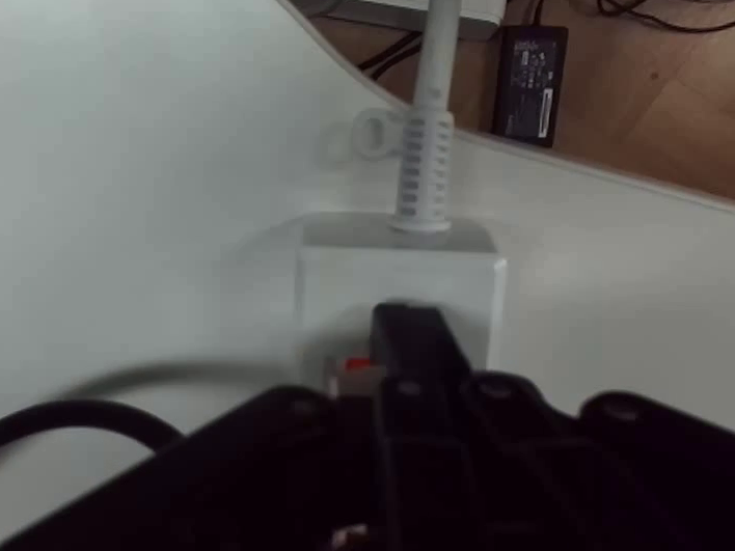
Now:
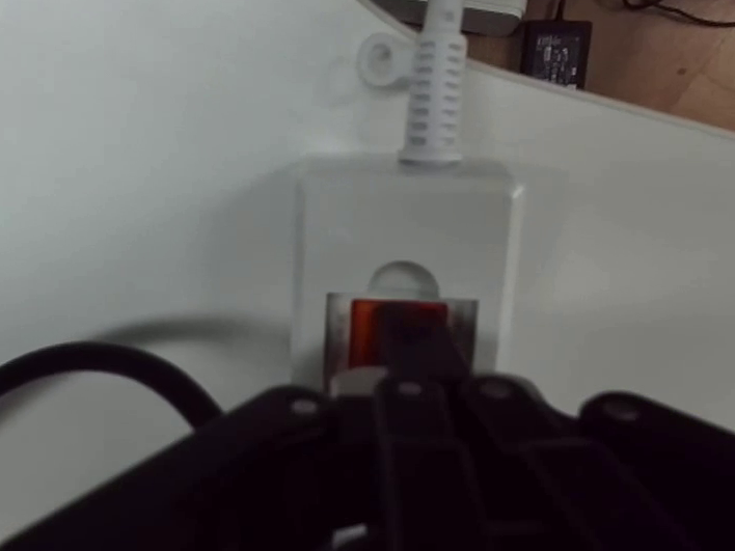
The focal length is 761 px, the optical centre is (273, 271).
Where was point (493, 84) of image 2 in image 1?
[479, 152]
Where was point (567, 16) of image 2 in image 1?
[544, 21]
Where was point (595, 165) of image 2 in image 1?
[571, 224]
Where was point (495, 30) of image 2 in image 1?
[474, 35]
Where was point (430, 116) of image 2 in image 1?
[420, 189]
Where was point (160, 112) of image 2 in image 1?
[163, 173]
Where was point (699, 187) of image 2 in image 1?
[666, 244]
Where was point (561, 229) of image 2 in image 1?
[539, 282]
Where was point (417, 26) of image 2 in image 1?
[397, 30]
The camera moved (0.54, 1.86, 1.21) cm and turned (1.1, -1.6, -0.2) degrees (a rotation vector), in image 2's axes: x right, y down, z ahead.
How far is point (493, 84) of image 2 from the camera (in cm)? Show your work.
Same point in image 1: (479, 152)
Lens distortion: small
Corrected for the turn = (479, 152) rotated by (-1.1, 1.6, 0.2) degrees = (502, 167)
Disparity in y = 167 - 84 = 83 px
Pixels from centre = 167 - 271 = -104 px
Depth = (focal length * move down - pixels from centre * move ahead) / disparity = (761 * 1.86 - (-104) * 1.21) / 83 = (1415.46 - (-125.84)) / 83 = 1541.3 / 83 = 18.6 cm
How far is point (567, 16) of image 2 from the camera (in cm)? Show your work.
Same point in image 1: (544, 21)
Lens distortion: small
Corrected for the turn = (544, 21) rotated by (-1.1, 1.6, 0.2) degrees = (567, 36)
Disparity in y = 36 - 16 = 20 px
Pixels from centre = 36 - 271 = -235 px
Depth = (focal length * move down - pixels from centre * move ahead) / disparity = (761 * 1.86 - (-235) * 1.21) / 20 = (1415.46 - (-284.35)) / 20 = 1699.81 / 20 = 85.0 cm
